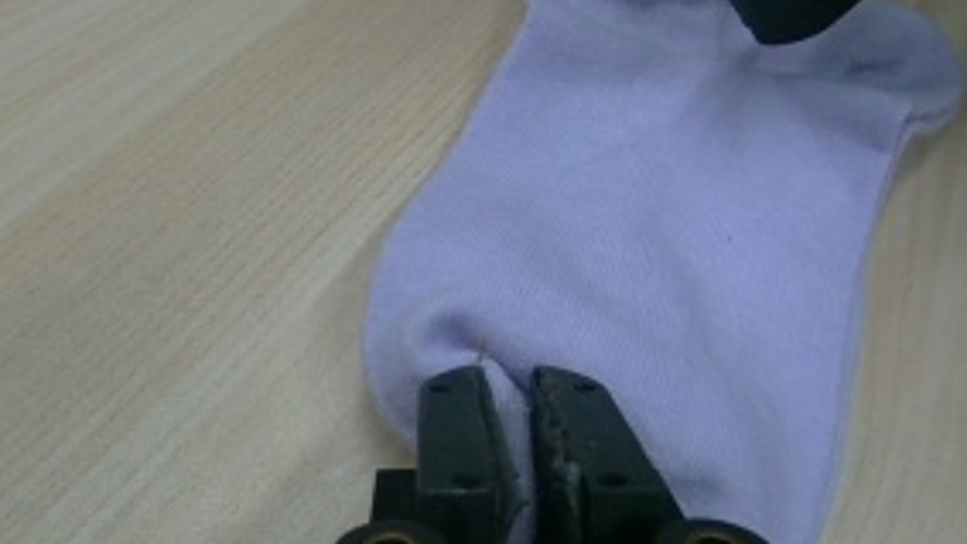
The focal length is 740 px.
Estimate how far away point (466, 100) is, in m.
0.160
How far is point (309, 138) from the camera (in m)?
0.149
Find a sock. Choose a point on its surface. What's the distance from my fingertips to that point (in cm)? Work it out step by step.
Where the fingertips would meet: at (511, 426), depth ≈ 11.4 cm
Sock: at (630, 237), depth ≈ 13.0 cm
Ahead = object depth - fingertip depth = 13.0 - 11.4 = 1.6 cm
Right of the fingertips ≈ 2.2 cm
Down from the fingertips ≈ -3.2 cm
Straight-line distance = √(ahead² + right² + down²) = √(1.6² + 2.2² + (-3.2)²) = 4.2 cm
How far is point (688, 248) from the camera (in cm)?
13.3
